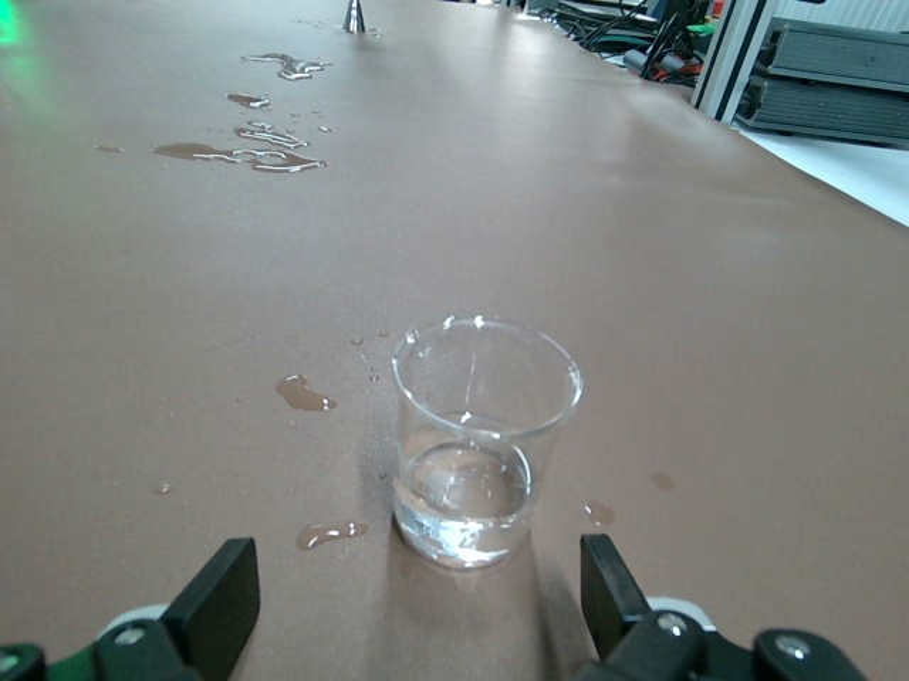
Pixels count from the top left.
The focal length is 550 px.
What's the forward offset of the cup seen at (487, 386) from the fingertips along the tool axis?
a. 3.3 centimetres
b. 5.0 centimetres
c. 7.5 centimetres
c. 7.5 centimetres
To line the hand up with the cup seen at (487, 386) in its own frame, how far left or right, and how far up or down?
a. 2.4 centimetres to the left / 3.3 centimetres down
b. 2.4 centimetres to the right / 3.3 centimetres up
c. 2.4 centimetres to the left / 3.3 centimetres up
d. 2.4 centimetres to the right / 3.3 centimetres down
b. 2.4 centimetres to the right / 3.3 centimetres up
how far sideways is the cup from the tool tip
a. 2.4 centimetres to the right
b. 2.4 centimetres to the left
a. 2.4 centimetres to the right
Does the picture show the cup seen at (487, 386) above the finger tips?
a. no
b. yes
b. yes
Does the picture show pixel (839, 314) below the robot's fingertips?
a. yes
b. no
b. no
